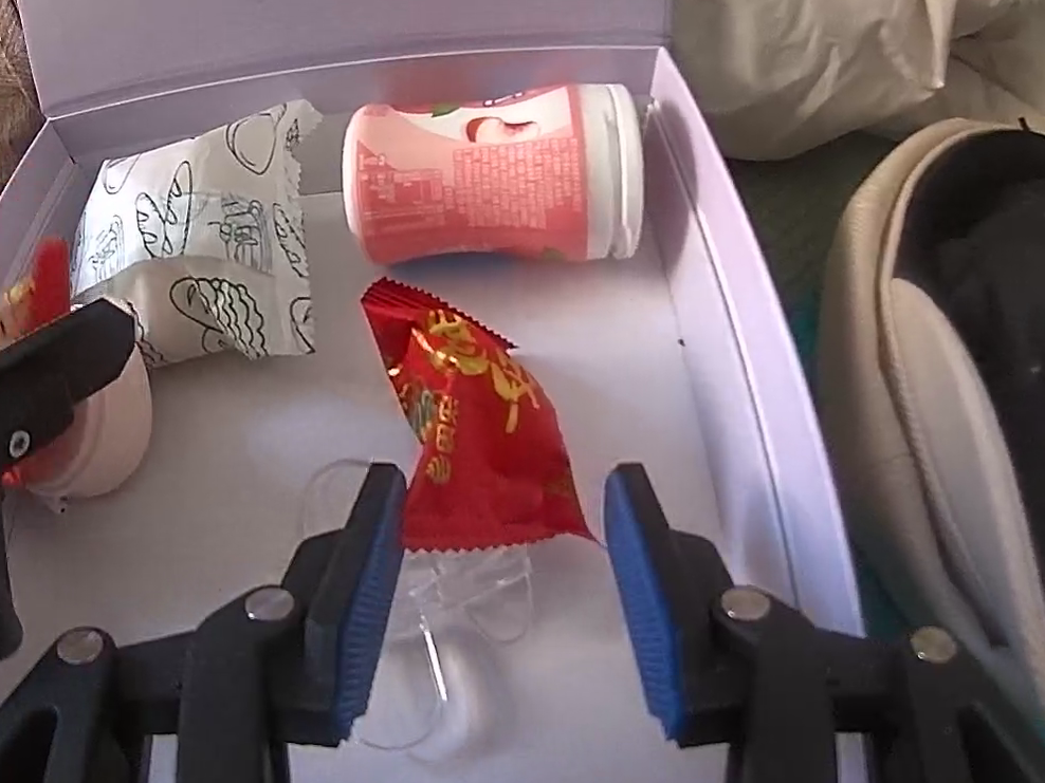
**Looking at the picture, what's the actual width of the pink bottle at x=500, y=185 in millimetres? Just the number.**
43

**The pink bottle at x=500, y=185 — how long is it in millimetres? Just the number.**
82

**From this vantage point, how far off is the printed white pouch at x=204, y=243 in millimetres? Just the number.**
160

